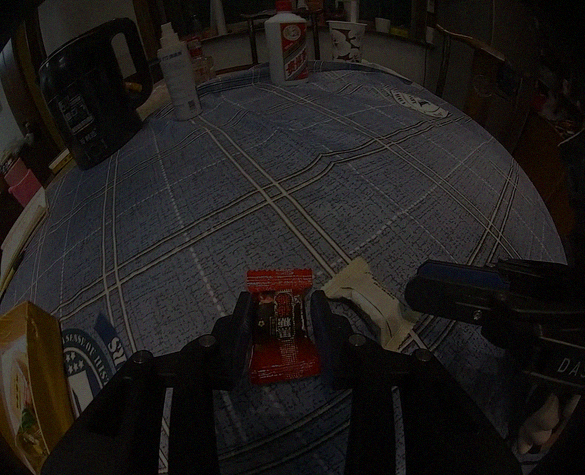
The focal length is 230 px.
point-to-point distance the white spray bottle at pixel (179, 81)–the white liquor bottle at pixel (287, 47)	197 millimetres
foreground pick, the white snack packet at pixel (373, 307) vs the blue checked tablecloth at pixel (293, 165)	the white snack packet
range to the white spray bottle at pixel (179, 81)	250 millimetres
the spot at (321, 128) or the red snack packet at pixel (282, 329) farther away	the spot at (321, 128)
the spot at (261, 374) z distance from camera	99 millimetres
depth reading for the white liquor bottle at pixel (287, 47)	292 millimetres
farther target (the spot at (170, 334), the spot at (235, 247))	the spot at (235, 247)
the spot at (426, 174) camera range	190 millimetres
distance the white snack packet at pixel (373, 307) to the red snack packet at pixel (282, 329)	51 millimetres
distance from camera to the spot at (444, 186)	180 millimetres
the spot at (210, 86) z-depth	328 millimetres
